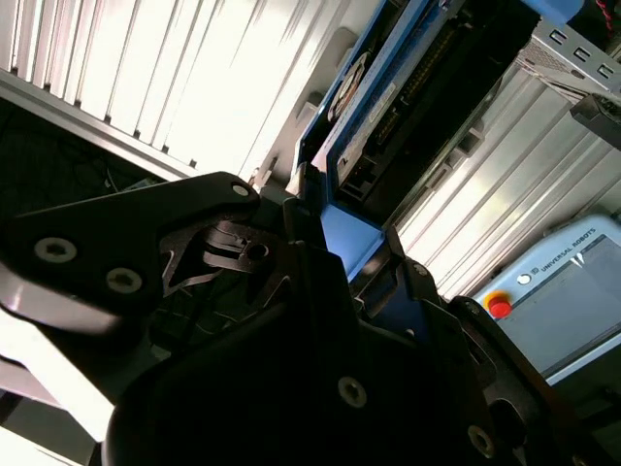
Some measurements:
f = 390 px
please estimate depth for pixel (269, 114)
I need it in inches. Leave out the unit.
18.6
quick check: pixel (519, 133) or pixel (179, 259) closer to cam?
pixel (179, 259)
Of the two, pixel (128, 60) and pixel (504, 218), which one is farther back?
pixel (504, 218)
